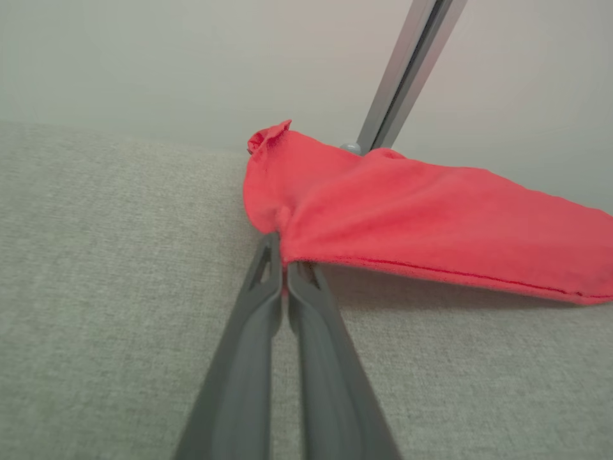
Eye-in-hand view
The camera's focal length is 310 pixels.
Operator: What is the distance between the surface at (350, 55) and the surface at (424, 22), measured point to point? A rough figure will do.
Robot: Around 10 cm, point to point.
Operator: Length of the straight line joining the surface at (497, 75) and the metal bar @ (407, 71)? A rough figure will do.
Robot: I get 13 cm.
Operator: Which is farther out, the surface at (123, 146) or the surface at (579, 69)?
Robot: The surface at (579, 69), I'd say.
